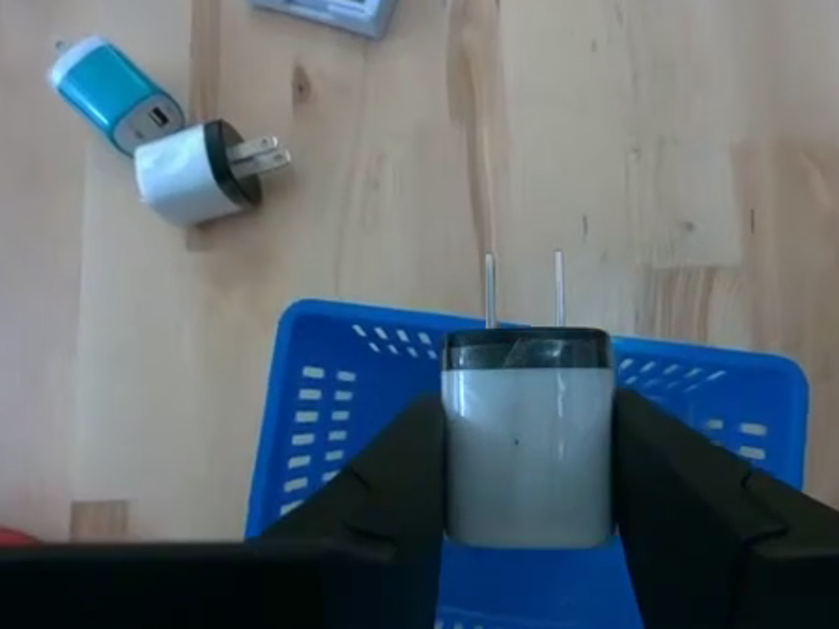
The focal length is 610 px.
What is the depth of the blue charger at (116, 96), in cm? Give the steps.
True size ≈ 2.6 cm
Opposite edges: (92, 122), (140, 71)
Size in pixels = sqrt((140 - 92)^2 + (122 - 71)^2) = 70 px
Depth = focal length * true size / size in pixels = 610 * 2.6 / 70 = 22.7 cm
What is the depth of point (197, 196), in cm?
21.5
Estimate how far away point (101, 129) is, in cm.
22.2
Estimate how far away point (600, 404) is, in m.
0.09
